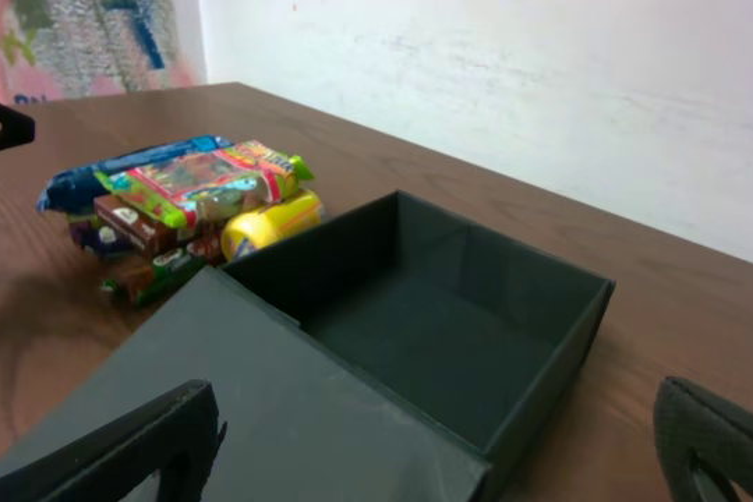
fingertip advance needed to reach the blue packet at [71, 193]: 0.294 metres.
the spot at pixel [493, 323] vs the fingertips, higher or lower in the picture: Higher.
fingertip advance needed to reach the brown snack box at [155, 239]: 0.243 metres.
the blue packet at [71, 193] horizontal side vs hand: Left.
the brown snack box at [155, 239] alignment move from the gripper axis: Left: 0.211 metres and down: 0.065 metres.
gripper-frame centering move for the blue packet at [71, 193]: Left: 0.306 metres and down: 0.044 metres.
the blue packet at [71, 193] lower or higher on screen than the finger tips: Higher.
